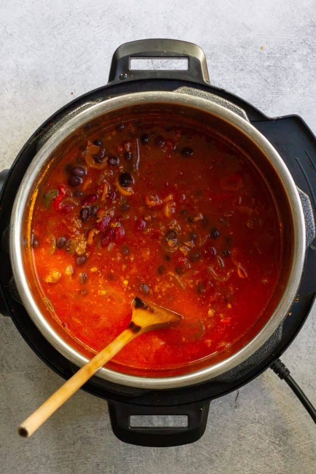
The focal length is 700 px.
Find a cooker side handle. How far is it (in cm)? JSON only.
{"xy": [156, 431], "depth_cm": 61.8}
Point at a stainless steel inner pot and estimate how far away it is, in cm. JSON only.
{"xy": [225, 127], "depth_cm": 60.8}
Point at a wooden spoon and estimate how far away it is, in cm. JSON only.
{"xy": [136, 328], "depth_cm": 58.9}
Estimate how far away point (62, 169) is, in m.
0.627
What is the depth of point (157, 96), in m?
0.583
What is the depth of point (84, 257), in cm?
62.8
